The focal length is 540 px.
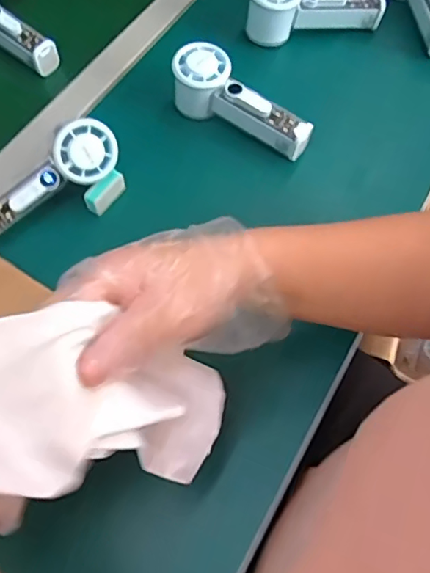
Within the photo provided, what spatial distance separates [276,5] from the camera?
0.542m

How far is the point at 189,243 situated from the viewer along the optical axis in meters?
0.321

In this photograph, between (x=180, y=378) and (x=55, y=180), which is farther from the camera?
(x=55, y=180)

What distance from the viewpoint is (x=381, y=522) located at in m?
0.270

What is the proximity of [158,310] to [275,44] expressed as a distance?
42.2 cm

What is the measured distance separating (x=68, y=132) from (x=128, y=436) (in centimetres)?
27.7

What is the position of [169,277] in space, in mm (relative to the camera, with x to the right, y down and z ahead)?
(-26, -6, 305)

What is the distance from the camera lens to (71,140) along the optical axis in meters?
0.461

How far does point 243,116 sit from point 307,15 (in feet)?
0.552

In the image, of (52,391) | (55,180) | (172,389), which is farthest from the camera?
(55,180)

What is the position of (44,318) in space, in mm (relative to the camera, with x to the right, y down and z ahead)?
(-93, 16, 297)

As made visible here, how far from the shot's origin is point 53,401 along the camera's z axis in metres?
0.295

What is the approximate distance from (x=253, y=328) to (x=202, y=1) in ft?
1.638

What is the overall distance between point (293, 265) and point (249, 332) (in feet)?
0.174

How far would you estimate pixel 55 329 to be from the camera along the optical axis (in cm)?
29.6

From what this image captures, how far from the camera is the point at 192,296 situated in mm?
304

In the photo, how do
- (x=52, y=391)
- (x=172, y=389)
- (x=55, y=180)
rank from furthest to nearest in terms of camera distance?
(x=55, y=180) → (x=172, y=389) → (x=52, y=391)

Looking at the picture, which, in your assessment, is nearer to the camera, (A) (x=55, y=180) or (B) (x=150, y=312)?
(B) (x=150, y=312)

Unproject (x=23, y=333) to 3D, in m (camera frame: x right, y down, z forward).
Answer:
(-0.105, 0.024, 0.299)

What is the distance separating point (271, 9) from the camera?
544 millimetres

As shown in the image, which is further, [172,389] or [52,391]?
[172,389]

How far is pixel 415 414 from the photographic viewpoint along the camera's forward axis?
0.967 ft
